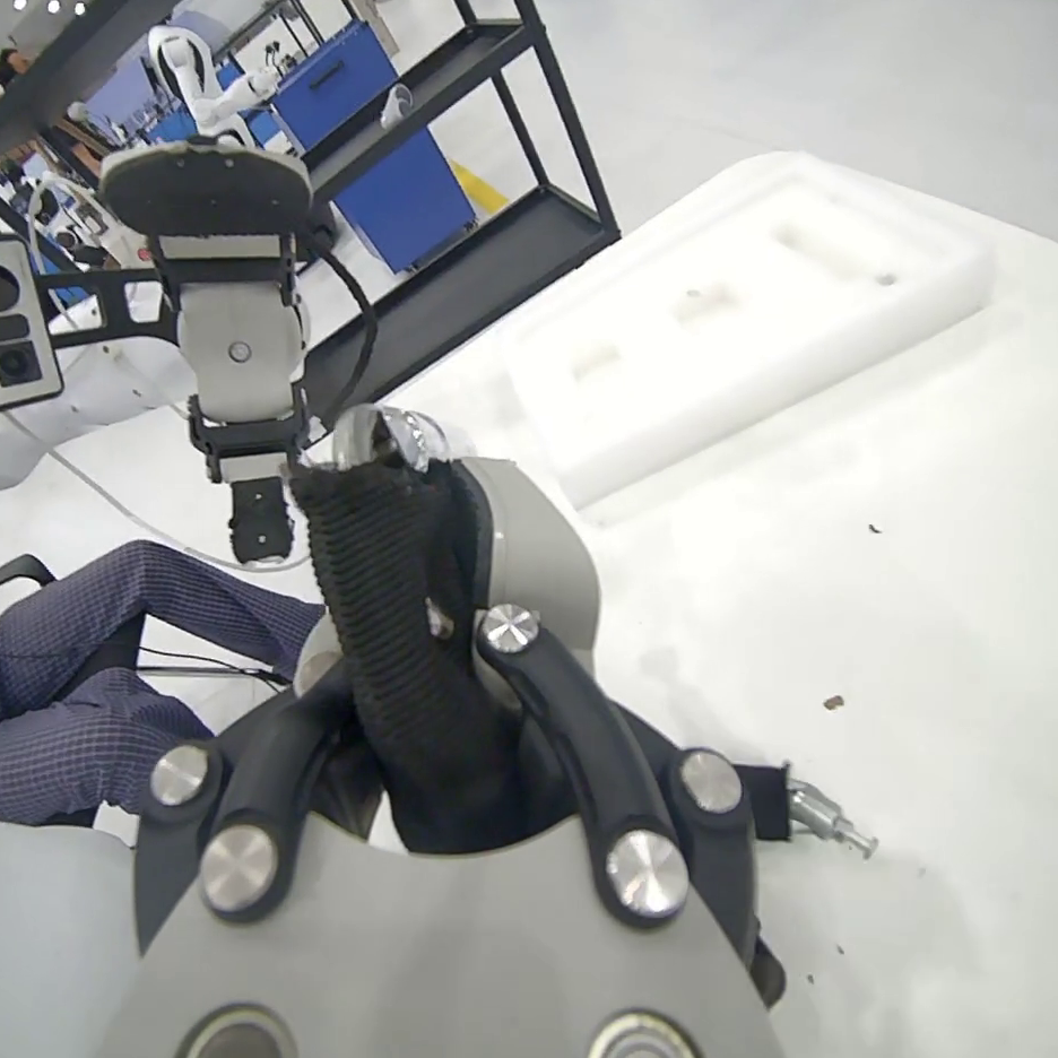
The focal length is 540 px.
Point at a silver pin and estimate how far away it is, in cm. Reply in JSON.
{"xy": [821, 808], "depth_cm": 23.1}
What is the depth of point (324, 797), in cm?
7.5
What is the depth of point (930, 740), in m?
0.23
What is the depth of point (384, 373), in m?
1.13
